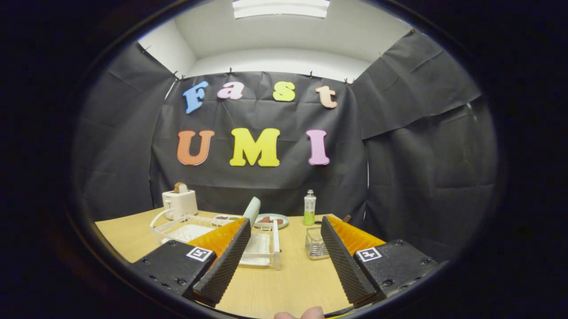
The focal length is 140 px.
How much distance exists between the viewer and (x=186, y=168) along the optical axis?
857mm

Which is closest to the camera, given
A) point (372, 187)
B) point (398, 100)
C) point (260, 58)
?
point (398, 100)

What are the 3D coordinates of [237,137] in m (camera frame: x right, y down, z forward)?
(-0.357, -0.211, 0.948)

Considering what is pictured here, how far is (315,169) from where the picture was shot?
1006 millimetres

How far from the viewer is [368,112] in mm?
953

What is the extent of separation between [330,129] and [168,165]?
1308mm

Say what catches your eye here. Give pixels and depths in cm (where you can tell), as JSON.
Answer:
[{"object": "bottle", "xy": [309, 207], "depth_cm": 67.0}, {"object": "white dish rack", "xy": [266, 248], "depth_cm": 38.6}, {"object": "small clear basket", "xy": [315, 243]}, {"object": "plate", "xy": [251, 210]}, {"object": "white toaster", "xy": [179, 203], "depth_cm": 52.1}]

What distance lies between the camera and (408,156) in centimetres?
61.0

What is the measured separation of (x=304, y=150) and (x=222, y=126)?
0.629 metres

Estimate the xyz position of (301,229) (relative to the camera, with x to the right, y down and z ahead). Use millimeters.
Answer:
(62, 351, 594)

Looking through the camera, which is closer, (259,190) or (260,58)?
(259,190)

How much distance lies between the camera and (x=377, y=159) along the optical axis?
91.7 cm

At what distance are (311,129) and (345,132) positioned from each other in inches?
11.39

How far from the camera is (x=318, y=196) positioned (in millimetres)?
987

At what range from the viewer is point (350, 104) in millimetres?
1094

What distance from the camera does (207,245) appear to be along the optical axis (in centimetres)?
7.2

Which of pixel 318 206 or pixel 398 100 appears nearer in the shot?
pixel 398 100

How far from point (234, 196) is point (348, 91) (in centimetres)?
142.0
